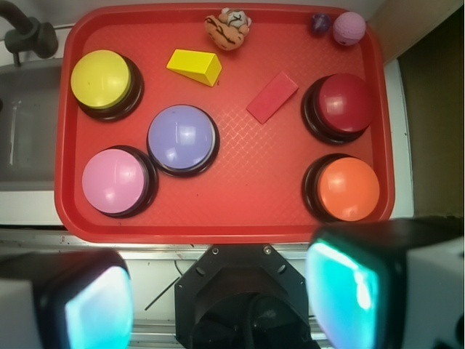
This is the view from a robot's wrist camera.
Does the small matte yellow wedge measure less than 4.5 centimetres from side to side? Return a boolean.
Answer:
True
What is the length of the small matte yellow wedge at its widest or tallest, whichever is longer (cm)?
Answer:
6.5
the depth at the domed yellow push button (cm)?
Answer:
26.1
